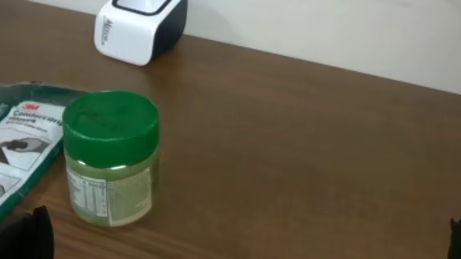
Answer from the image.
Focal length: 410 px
Query: Wider than 2.6 cm? I mean the smooth green lid. Return a boolean.
Result: True
Query: What distance is the smooth green lid from the camera at in centimetres?
Result: 28.1 cm.
